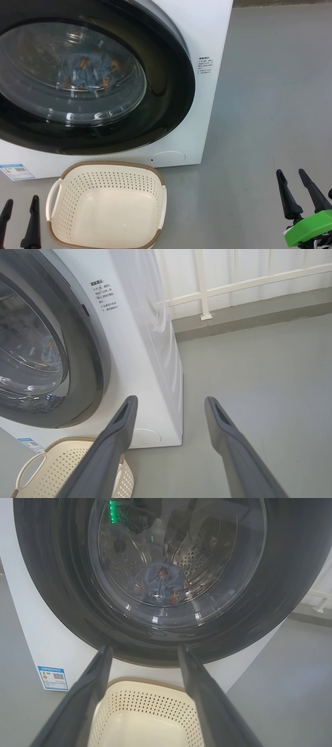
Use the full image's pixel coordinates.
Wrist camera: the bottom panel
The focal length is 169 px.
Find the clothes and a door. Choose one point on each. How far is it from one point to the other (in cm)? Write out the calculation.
Clothes: pixel (161, 584), depth ≈ 40.7 cm
Door: pixel (49, 584), depth ≈ 27.4 cm
Difference in the image plane ≈ 19.4 cm
Depth difference = 40.7 - 27.4 = 13.3 cm
Straight-line distance = √(difference in the image plane² + depth difference²) = √(19.4² + 13.3²) = 23.5 cm
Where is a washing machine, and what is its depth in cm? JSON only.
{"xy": [43, 643], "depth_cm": 38.9}
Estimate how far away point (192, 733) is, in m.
0.465
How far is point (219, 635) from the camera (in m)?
0.359
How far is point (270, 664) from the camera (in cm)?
78.9
